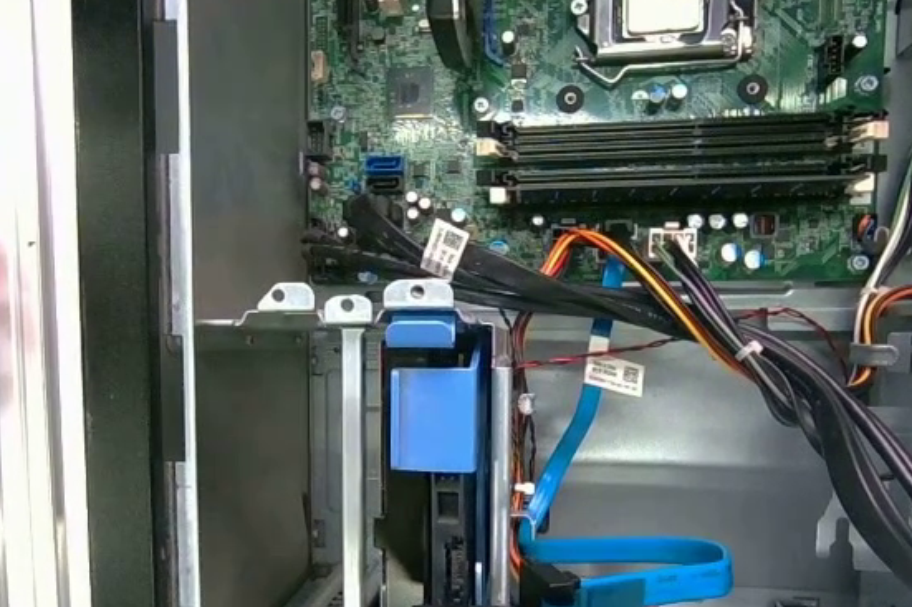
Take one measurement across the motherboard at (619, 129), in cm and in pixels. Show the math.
Physical size ≈ 23.9 cm
Edges: (308, 129), (886, 129)
Apparent size = 886 - 308 = 578 px
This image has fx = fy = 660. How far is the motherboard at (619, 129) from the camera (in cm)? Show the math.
Depth = focal length · physical size / apparent size = 660 · 23.9 / 578 = 27.3 cm
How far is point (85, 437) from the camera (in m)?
0.163
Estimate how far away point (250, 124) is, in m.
0.243
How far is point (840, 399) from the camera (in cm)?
21.5
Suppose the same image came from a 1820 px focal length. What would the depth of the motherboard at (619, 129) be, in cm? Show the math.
Depth = focal length · physical size / apparent size = 1820 · 23.9 / 578 = 75.3 cm
